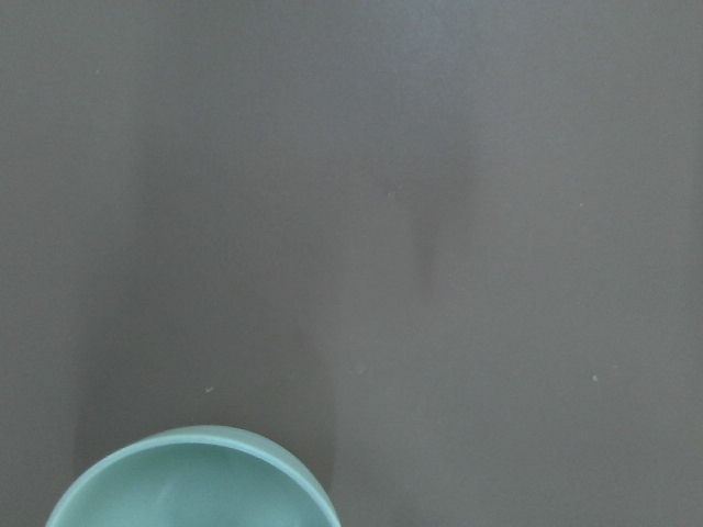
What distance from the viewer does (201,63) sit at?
257 mm

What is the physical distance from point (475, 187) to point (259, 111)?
0.117 metres

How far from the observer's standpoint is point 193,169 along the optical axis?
260 millimetres

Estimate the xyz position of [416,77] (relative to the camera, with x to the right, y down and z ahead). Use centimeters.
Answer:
(3.3, -9.4, 25.9)

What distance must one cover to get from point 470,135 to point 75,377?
24.0cm

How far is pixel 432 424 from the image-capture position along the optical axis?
0.269 meters

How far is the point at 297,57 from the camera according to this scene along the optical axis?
25.7 centimetres

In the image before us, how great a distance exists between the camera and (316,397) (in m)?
0.267

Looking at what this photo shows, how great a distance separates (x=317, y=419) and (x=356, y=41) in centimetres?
19.7

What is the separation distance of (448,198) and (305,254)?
7.9 cm

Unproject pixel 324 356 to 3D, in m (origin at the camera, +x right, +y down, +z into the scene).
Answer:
(-0.015, 0.050, 0.266)

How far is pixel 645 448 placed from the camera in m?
0.272

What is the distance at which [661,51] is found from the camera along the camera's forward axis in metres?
0.260

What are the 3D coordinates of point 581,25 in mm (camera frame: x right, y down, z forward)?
(117, -120, 258)

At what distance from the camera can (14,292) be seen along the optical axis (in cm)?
26.2

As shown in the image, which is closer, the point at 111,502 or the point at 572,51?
the point at 111,502

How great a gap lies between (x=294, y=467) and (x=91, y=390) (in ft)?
0.398

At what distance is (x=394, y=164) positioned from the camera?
0.261m

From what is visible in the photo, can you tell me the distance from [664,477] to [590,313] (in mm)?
99

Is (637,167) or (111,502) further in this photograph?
(637,167)
